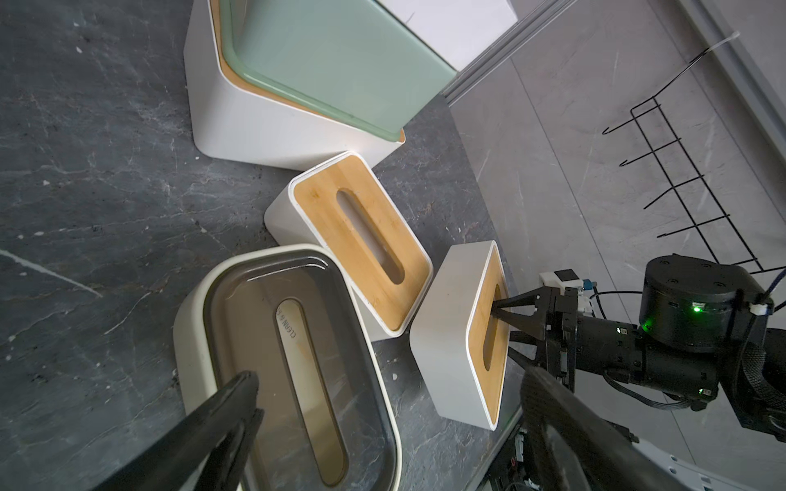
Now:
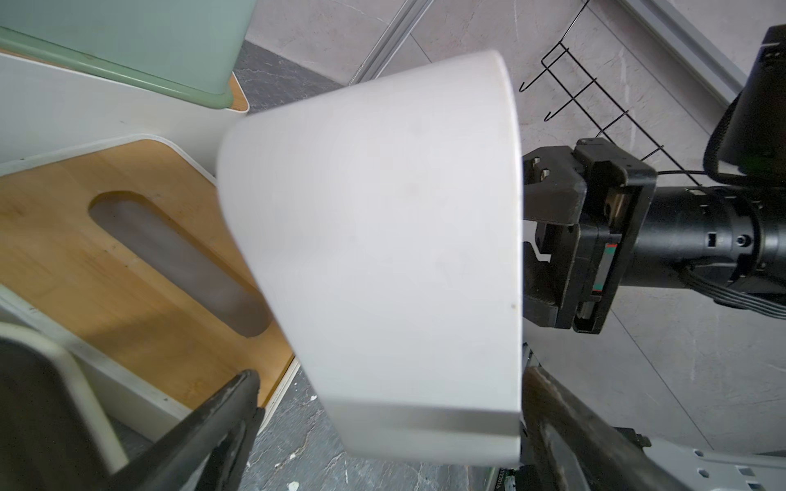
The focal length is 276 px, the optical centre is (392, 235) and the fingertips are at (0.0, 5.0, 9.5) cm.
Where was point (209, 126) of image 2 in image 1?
[385, 150]
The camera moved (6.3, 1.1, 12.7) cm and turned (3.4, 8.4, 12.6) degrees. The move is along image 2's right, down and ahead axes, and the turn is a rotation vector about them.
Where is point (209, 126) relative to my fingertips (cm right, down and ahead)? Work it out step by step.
Same point in image 1: (385, 150)
Lens distortion: small
Without the rotation = (385, 150) rotated by (-3.4, -8.4, -12.6) degrees = (328, 174)
Parallax in x = 328 - 209 = 119 px
Pixels from centre = 328 - 392 = -64 px
Depth = (focal length * move right - pixels from centre * move ahead) / parallax = (276 * 6.3 - (-64) * 12.7) / 119 = (1738.8 - (-812.8)) / 119 = 2551.6 / 119 = 21.4 cm
Right of the camera ≈ -14.2 cm
Down from the camera ≈ -7.9 cm
From the fingertips = (right, down, depth) - fingertips = (-14.2, -7.9, 21.4) - (0.0, 5.0, 9.5) = (-14.2, -12.9, 11.9) cm
Between the fingers? no
